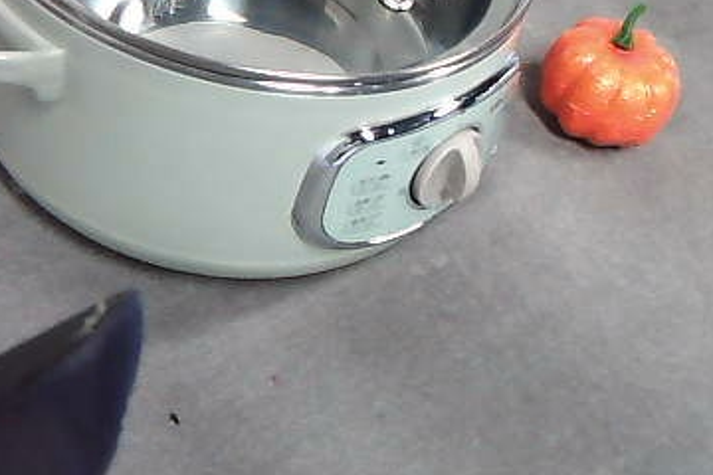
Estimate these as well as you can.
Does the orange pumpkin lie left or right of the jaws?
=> Right.
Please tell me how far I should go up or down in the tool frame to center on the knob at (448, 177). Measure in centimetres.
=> Down 7.6 cm.
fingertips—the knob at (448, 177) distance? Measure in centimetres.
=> 24.0 cm.
